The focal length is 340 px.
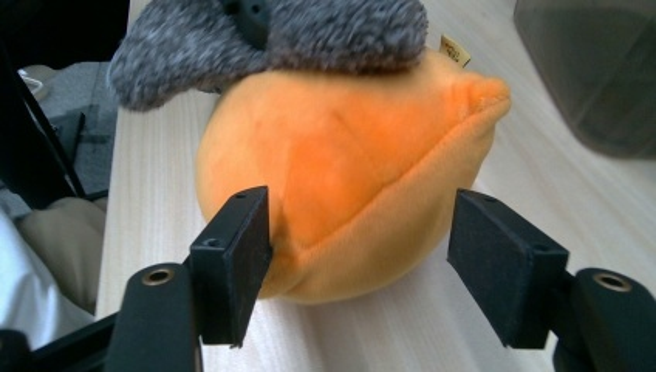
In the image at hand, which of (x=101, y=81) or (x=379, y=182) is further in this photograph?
(x=101, y=81)

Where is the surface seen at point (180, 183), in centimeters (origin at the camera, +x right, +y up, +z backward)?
(-9.6, 0.1, -21.8)

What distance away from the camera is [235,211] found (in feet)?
0.27

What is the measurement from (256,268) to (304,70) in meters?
0.08

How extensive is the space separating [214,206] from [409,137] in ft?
0.23

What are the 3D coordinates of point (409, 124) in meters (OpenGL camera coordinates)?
(0.028, 0.021, -0.117)

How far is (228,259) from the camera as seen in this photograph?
66mm

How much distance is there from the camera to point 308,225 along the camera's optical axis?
11.3 cm

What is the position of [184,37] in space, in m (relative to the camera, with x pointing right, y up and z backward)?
(-0.062, 0.064, -0.145)

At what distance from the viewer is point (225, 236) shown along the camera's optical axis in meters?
0.07

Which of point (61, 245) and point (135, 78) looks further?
point (61, 245)

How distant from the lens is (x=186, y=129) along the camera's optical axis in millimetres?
249

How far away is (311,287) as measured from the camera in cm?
11.1

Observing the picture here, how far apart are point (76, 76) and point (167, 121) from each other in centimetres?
154.1

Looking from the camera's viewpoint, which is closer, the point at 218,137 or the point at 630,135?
the point at 218,137

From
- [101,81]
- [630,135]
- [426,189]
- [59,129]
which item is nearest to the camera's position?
[426,189]

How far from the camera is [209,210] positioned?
4.49 inches

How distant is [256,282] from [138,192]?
0.17 m

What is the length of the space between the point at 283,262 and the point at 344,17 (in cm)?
8.5

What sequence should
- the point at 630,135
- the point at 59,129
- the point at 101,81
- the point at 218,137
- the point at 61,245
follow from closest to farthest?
the point at 218,137 < the point at 630,135 < the point at 61,245 < the point at 59,129 < the point at 101,81

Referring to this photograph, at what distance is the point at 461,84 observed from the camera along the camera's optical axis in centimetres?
10.4

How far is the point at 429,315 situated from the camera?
16.2 cm

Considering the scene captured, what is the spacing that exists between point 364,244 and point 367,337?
6.7 centimetres
